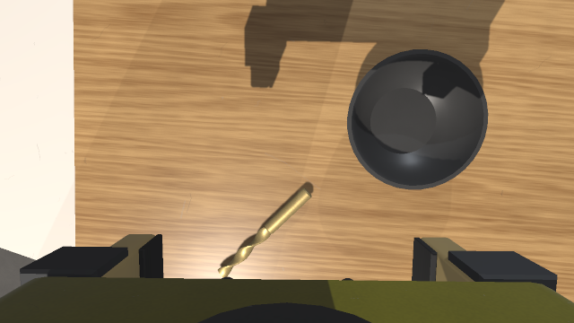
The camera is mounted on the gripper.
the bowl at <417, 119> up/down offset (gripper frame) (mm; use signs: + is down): -63
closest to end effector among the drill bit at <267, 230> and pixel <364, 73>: drill bit at <267, 230>
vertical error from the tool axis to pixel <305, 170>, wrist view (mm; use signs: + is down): -22
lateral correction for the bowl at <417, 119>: right
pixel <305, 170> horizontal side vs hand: right
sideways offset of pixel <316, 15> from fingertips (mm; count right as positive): 21
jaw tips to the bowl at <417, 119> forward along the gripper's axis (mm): 120
